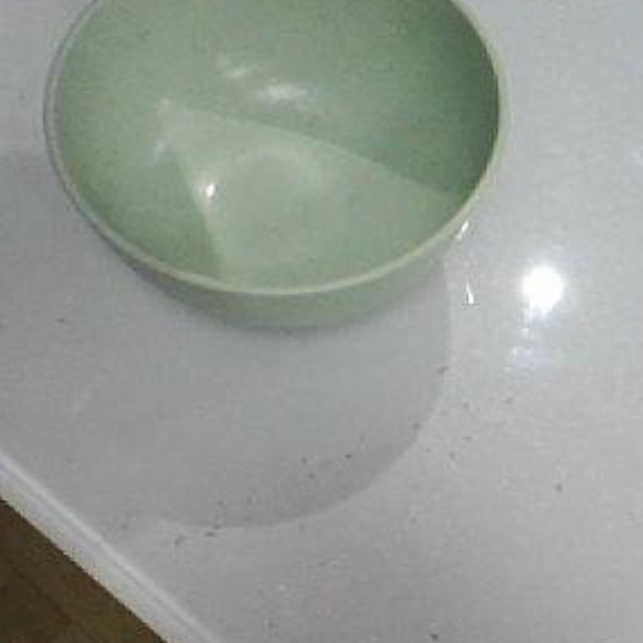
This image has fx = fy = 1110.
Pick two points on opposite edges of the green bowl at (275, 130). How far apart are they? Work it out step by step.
True span: about 12.5 cm
Edges: (91, 8), (454, 218)
Apparent span = sqrt((454 - 91)^2 + (218 - 8)^2) = 419 px
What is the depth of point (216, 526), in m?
0.334
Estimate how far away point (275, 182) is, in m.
0.375
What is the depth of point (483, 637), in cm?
32.5
